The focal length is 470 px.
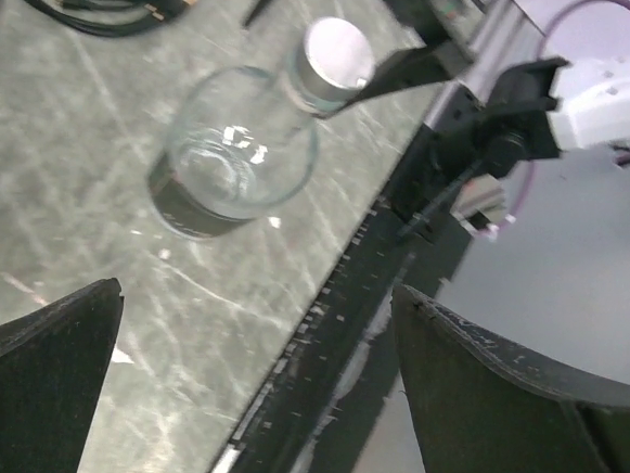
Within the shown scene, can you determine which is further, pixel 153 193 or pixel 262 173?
pixel 153 193

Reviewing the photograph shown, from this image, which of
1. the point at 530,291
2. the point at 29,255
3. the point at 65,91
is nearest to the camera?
the point at 29,255

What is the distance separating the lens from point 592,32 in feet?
2.150

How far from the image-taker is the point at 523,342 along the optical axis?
0.571 meters

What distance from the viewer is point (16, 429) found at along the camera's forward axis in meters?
0.085

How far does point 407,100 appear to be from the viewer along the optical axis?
0.544 meters

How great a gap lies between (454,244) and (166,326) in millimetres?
329

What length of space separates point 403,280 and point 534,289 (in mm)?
205

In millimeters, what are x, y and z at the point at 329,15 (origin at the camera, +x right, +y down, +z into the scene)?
(14, -238, 507)

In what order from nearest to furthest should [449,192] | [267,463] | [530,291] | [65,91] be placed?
1. [65,91]
2. [267,463]
3. [449,192]
4. [530,291]

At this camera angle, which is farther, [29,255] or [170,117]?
[170,117]

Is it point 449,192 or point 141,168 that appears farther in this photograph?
point 449,192

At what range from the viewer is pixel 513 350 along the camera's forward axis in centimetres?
9.6

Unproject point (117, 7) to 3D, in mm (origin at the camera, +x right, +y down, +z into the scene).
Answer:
(-169, -196, 385)

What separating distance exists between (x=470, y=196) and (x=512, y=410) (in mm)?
504

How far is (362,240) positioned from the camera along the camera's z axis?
0.480m

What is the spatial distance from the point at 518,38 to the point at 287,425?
1.931 ft

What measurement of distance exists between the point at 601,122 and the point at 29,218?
1.487ft

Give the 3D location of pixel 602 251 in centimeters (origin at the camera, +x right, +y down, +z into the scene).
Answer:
(39.6, 2.0, 68.0)

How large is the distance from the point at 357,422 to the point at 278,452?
0.269 ft

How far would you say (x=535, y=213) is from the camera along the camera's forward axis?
24.38 inches

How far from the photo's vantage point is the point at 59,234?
34.1cm

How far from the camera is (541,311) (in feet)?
1.955
